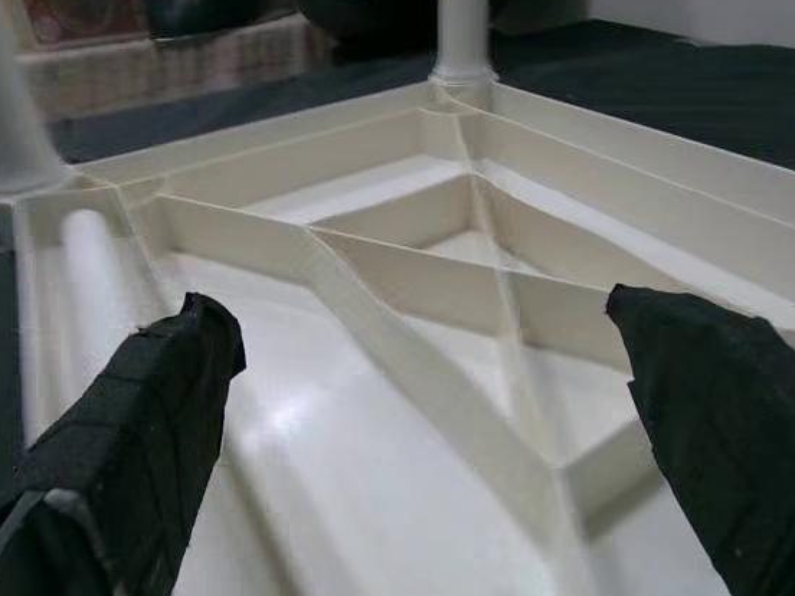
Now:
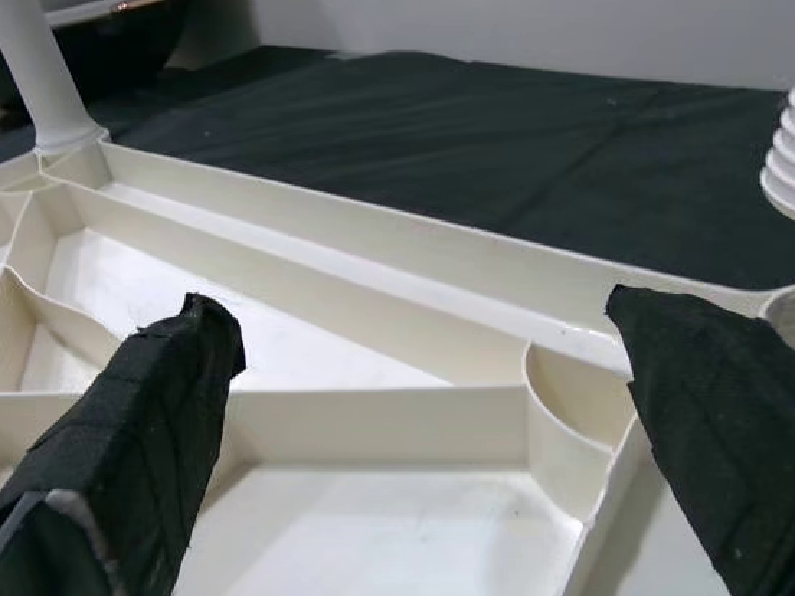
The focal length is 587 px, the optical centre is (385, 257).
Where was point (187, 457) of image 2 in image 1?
on the gripper
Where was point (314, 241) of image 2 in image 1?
[779, 217]
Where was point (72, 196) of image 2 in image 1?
[485, 125]
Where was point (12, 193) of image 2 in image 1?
[435, 112]
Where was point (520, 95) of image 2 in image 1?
out of view
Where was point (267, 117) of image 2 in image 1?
[636, 89]
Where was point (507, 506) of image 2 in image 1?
out of view
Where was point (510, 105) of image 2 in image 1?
out of view
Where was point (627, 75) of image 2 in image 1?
out of view
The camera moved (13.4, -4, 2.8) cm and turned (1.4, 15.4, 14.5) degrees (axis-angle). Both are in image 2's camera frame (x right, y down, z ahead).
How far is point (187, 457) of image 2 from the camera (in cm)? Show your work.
In image 1: it moves with the camera, so can't triangulate
Depth ~ 7.8 cm
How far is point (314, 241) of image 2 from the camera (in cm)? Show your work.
In image 1: (779, 217)
Lens distortion: small
Without the rotation = (779, 217) rotated by (-1.4, -15.4, -14.5) degrees = (565, 168)
Shift in x = 565 - 314 = 251 px
Pixels from centre = 565 - 385 = 180 px
Depth = (focal length * move right - pixels from centre * move ahead) / shift = (587 * 13.4 - 180 * 2.8) / 251 = (7865.8 - 504) / 251 = 7361.8 / 251 = 29.3 cm
